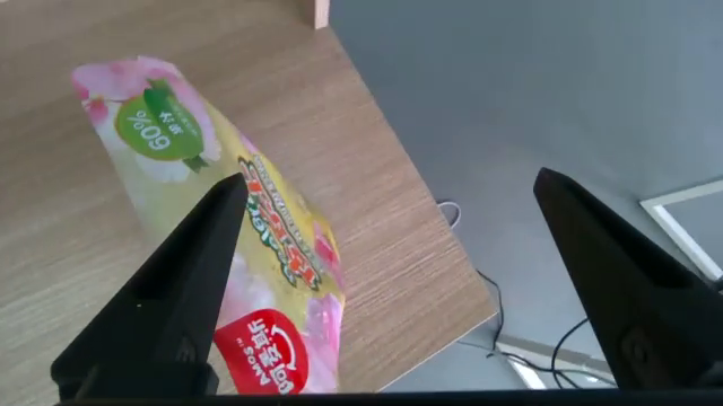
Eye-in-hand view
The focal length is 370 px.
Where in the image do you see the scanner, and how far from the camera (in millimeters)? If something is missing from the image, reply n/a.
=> n/a
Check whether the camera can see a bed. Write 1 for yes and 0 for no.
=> 0
